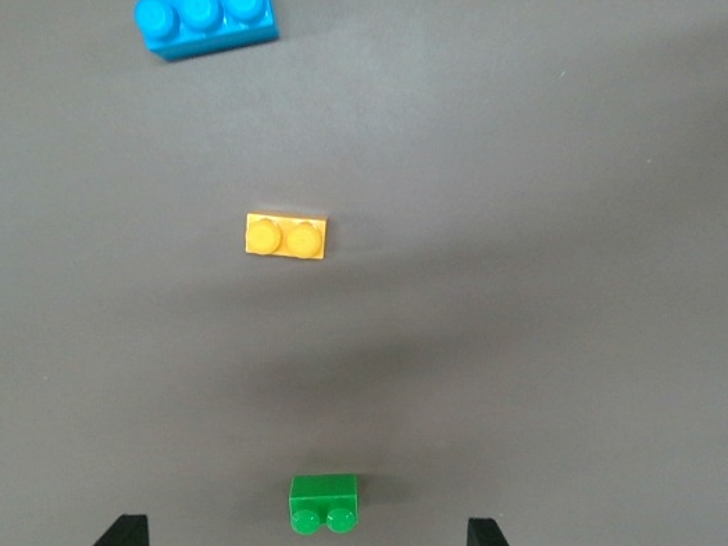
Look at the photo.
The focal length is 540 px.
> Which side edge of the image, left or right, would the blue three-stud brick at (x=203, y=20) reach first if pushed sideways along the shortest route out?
Left.
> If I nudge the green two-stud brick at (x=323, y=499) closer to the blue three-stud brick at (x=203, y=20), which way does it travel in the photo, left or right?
Left.
